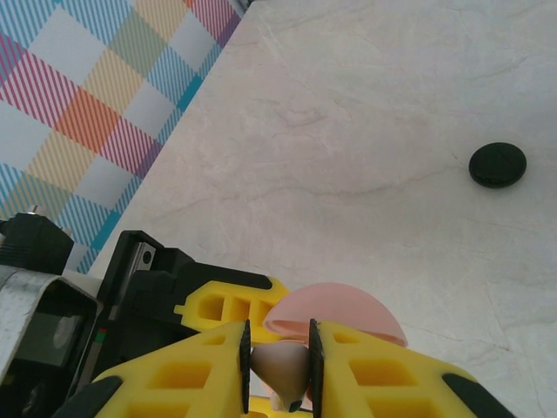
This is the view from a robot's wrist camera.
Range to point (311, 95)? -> 20.9in
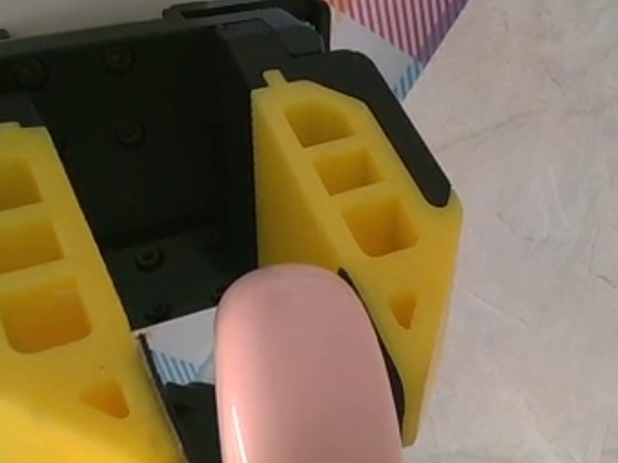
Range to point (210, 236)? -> 6.6in
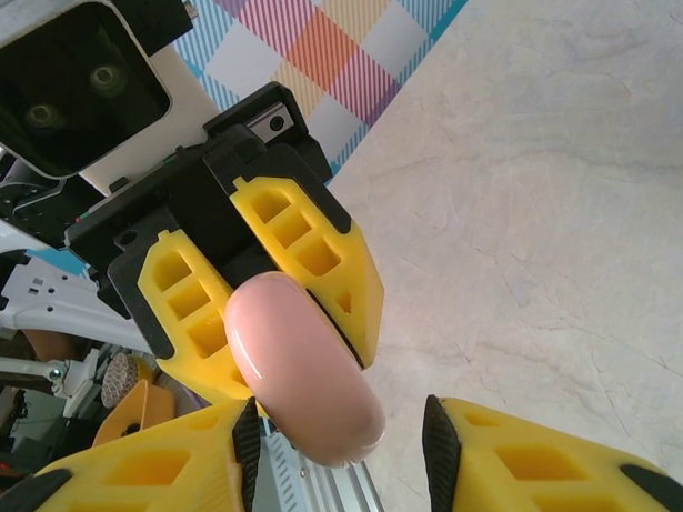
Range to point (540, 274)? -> 15.0in
